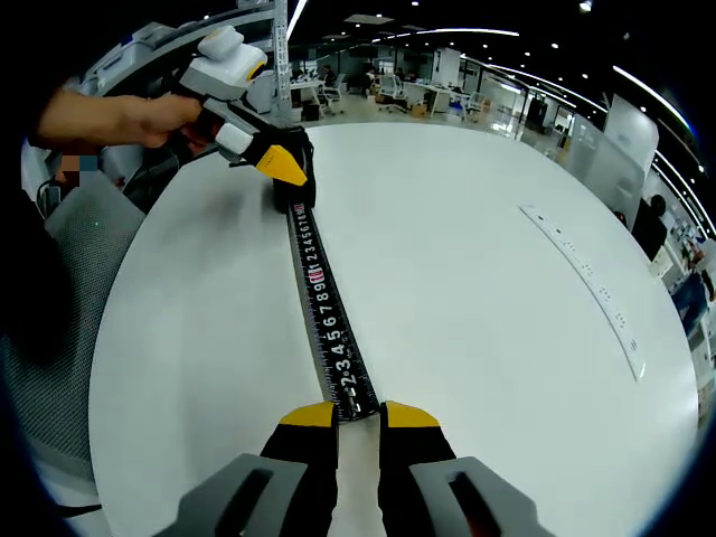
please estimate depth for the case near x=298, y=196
Roughly 22.9 centimeters
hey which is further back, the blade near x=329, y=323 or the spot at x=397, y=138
The spot at x=397, y=138
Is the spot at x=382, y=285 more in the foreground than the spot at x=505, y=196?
Yes
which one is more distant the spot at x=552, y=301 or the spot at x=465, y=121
The spot at x=465, y=121
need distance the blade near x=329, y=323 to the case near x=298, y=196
Roughly 15.1 centimeters
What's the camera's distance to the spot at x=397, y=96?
Roughly 361.1 centimeters
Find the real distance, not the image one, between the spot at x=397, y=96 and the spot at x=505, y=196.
Roughly 497.9 centimeters
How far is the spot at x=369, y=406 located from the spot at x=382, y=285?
Roughly 9.8 centimeters
